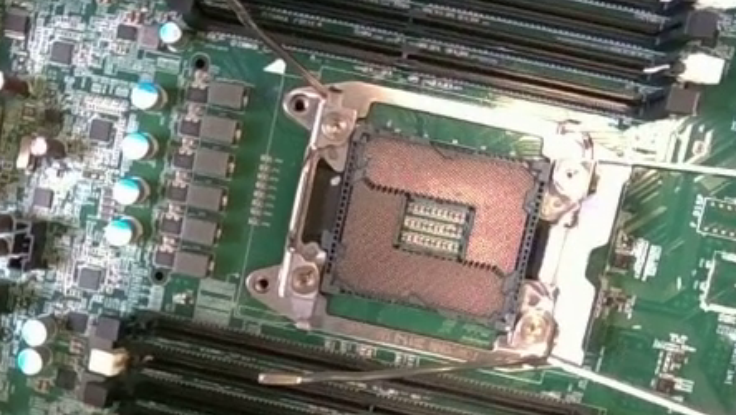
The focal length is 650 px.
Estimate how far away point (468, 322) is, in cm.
20.0
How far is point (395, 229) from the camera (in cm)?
19.8
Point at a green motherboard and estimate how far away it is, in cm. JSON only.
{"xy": [713, 264], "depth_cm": 19.5}
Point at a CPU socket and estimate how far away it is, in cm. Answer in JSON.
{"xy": [466, 234], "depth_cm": 19.7}
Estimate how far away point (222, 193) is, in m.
0.197
